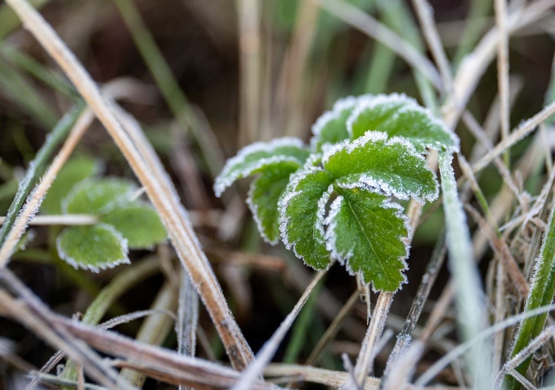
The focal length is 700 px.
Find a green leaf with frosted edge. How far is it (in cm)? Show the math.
Position in the image: (401, 122)
Endpoints: (354, 109), (458, 138)
Apparent size = √((458 - 354)² + (138 - 109)²) = 108 px
True size ≈ 1.8 cm
Distance from the camera = focal length × true size / apparent size = 700 × 1.8 / 108 = 11.7 cm
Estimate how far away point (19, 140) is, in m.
0.169
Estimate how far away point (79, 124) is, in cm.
13.7
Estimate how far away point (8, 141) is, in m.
0.173
